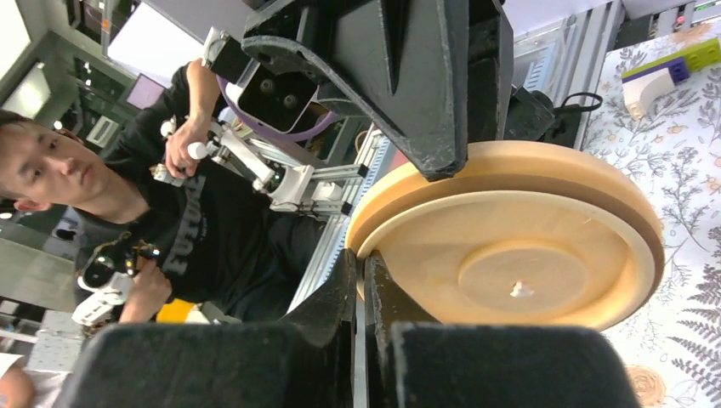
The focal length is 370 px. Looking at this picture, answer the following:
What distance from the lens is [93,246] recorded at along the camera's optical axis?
3.242 ft

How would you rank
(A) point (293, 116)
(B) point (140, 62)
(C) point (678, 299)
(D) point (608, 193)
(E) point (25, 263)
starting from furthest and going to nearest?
(E) point (25, 263), (B) point (140, 62), (C) point (678, 299), (A) point (293, 116), (D) point (608, 193)

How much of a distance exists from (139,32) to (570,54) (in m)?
2.652

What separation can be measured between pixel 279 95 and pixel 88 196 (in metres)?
0.907

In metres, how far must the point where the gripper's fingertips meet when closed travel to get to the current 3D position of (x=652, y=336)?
0.383

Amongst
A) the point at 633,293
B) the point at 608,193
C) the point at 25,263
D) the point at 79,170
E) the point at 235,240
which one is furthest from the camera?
the point at 25,263

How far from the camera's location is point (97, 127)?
4.513m

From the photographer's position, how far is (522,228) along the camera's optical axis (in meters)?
0.127

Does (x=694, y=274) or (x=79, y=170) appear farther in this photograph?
(x=79, y=170)

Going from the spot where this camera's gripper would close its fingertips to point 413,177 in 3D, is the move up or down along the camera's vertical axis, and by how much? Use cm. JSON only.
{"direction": "up", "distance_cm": 2.8}

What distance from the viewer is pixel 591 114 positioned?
541 mm

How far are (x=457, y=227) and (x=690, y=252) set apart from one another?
393mm

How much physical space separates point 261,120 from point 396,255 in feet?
0.434

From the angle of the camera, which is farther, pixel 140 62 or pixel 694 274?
pixel 140 62

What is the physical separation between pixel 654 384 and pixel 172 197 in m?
1.017

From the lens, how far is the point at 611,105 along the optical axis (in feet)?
1.704

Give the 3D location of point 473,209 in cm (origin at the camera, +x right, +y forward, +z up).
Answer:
(3.7, 12.3, 0.0)

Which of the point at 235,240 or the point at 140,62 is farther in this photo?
the point at 140,62

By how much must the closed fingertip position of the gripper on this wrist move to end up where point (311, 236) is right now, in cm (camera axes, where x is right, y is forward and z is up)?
(-14.5, 87.4, -6.1)

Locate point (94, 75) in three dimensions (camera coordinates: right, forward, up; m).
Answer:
(-3.245, 4.382, 1.604)

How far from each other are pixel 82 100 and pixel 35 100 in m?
0.433

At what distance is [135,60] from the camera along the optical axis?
249.0 cm

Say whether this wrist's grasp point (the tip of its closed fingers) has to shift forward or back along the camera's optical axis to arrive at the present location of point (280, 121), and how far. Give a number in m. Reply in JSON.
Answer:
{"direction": "forward", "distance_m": 0.083}

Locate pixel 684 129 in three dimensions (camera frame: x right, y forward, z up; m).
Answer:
(0.384, 0.436, 0.094)

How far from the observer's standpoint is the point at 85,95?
4436 millimetres

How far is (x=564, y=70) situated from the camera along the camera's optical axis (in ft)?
2.005

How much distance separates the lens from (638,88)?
46.7 cm
